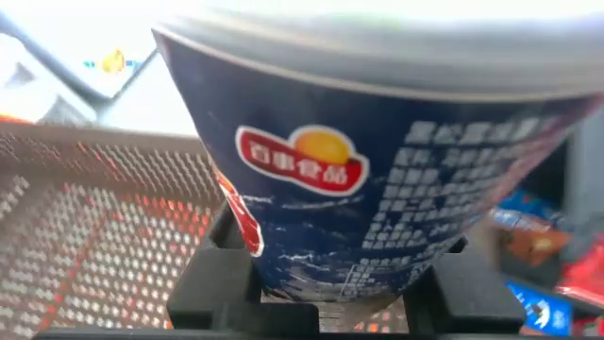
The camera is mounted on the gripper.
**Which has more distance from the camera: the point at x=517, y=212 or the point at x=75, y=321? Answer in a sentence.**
From the camera's viewpoint, the farther of the point at x=75, y=321 and the point at x=517, y=212 is the point at x=517, y=212.

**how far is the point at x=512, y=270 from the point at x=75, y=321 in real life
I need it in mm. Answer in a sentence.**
Taking depth into account, the point at x=75, y=321 and the point at x=512, y=270 are 570 mm apart.

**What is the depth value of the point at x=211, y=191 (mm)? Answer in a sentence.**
Measured from the camera, the point at x=211, y=191 is 318 mm away.

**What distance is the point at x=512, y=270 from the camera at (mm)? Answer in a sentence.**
In this image, the depth of the point at x=512, y=270 is roughly 466 mm.

